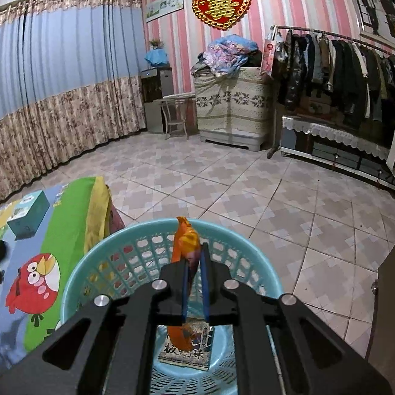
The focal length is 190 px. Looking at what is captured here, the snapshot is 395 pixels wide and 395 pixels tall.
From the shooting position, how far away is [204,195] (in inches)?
47.75

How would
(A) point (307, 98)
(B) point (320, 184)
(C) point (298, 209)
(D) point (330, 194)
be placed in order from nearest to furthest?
(C) point (298, 209)
(D) point (330, 194)
(B) point (320, 184)
(A) point (307, 98)

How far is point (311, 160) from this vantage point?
1616mm

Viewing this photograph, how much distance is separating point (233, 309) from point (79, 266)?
0.697ft

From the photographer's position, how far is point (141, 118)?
107.03 inches

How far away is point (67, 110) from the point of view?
180.8 centimetres

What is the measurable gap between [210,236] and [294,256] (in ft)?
2.30

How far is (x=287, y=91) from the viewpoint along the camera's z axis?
1.26 metres

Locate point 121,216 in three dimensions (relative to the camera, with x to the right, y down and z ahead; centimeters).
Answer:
(-46.8, 11.5, 108.2)

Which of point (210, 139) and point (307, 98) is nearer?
point (307, 98)

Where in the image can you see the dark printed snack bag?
(187, 346)

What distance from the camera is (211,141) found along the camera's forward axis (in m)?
2.16

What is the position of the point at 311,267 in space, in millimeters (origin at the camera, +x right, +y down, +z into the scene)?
(521, 314, 690)

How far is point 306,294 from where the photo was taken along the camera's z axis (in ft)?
1.93

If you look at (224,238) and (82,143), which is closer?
(224,238)

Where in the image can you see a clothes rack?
(343,76)

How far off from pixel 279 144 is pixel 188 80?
60.60 inches

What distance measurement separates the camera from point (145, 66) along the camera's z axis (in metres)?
2.37

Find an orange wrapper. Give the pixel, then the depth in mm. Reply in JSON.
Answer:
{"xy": [187, 237], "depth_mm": 112}

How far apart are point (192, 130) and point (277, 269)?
218.5cm
